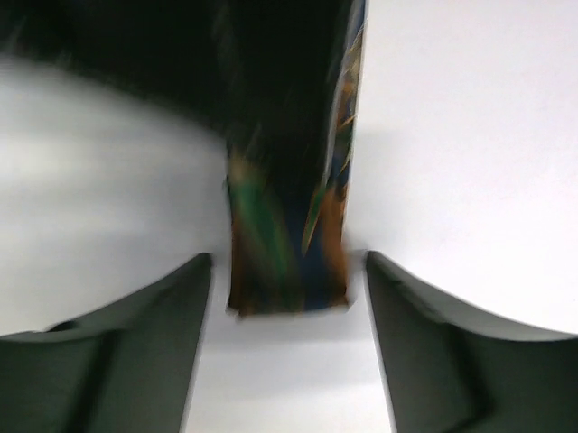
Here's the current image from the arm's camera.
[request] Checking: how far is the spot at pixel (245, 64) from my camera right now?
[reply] roughly 7.3 cm
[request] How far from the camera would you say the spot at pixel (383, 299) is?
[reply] roughly 12.6 cm
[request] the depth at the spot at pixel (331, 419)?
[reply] roughly 18.4 cm
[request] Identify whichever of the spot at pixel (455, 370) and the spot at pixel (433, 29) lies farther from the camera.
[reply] the spot at pixel (433, 29)
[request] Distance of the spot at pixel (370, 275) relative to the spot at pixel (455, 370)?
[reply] roughly 7.6 cm
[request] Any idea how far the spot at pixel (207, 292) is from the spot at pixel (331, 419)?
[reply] roughly 10.3 cm
